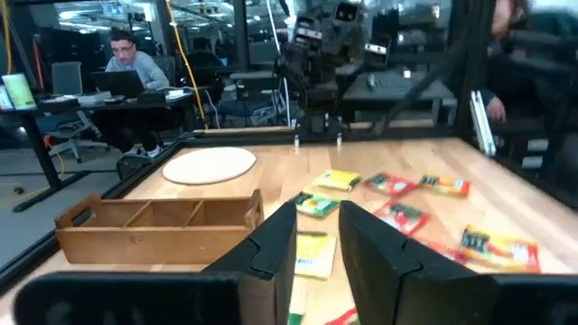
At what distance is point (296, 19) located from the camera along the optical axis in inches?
21.02

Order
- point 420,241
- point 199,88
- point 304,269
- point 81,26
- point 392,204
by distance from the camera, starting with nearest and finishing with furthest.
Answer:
1. point 304,269
2. point 420,241
3. point 392,204
4. point 199,88
5. point 81,26

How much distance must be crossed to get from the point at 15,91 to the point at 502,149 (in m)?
2.602

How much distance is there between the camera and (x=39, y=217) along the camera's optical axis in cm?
200.0

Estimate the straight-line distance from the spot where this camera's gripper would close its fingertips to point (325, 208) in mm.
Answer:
346

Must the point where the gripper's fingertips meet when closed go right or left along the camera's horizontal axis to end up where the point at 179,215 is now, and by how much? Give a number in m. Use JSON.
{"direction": "left", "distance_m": 0.168}

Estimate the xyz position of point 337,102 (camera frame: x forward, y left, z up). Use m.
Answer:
(0.720, -0.112, 0.154)

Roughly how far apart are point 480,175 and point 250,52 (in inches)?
36.36

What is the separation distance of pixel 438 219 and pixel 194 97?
201.1 centimetres

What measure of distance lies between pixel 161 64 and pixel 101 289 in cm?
310.3

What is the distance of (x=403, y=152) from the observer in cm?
66.0

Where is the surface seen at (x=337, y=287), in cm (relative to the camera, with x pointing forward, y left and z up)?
(30.9, -4.8, -13.0)

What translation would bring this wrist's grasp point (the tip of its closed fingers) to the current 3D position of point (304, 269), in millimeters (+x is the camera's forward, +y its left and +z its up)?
(223, -5, -100)

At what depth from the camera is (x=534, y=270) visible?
310 millimetres

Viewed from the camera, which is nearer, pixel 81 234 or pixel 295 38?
pixel 81 234

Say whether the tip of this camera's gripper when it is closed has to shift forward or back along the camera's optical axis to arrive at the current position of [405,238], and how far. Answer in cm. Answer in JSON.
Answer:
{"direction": "back", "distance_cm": 3.3}

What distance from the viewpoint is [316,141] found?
74.8 centimetres

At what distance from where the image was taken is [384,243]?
0.242 feet

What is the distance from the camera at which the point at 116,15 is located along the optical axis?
2901 mm

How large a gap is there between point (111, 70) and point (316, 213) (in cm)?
246.1

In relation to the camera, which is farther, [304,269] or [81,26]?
[81,26]

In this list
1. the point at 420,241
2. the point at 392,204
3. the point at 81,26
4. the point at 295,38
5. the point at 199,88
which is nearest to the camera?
the point at 420,241

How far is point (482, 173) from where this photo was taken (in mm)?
534

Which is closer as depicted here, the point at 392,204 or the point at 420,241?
the point at 420,241

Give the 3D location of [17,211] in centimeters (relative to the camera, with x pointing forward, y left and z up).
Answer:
(207.6, 196.1, -33.3)

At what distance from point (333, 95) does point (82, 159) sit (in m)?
3.240

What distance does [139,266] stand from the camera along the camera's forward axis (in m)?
0.359
